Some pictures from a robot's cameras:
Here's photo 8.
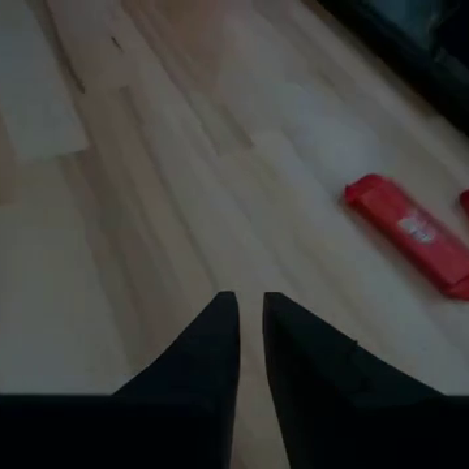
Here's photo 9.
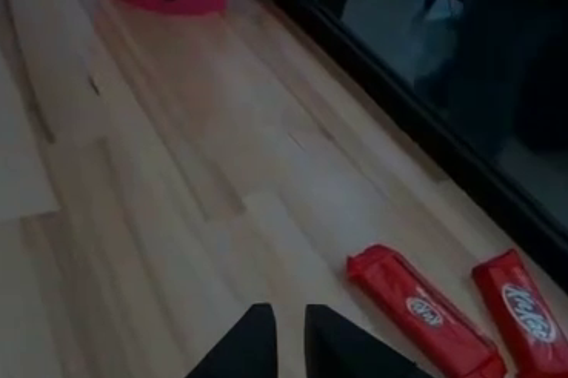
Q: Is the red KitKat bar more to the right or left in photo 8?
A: right
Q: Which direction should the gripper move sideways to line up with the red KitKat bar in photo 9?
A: right
